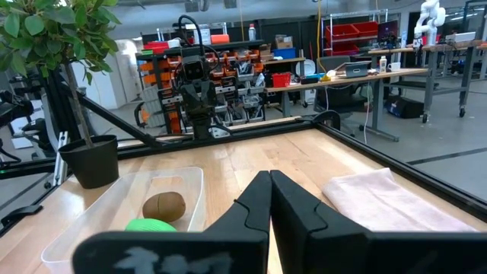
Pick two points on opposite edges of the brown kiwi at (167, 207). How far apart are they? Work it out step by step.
Physical size ≈ 6.2 cm
Edges: (143, 207), (185, 207)
Size in the image = 185 − 143 = 42 px
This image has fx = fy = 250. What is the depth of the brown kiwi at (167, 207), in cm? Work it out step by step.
Distance = focal length × physical size / size in the image = 250 × 6.2 / 42 = 36.9 cm
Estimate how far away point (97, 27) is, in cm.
47.6
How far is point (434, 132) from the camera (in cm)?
279.3
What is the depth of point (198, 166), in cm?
60.8
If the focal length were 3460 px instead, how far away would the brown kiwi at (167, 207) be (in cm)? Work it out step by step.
Distance = focal length × physical size / size in the image = 3460 × 6.2 / 42 = 510.8 cm
